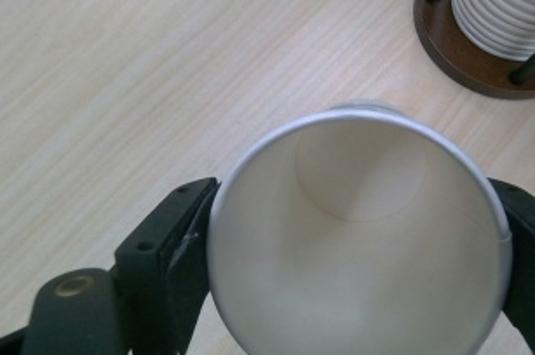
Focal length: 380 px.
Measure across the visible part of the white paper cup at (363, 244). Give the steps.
Actual span ~ 6.4 cm
Edge pixels: (208, 244), (509, 244)
Span in pixels = 509 - 208 = 301 px
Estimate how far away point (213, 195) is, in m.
0.089
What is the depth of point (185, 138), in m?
0.206
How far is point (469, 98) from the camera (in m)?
0.209
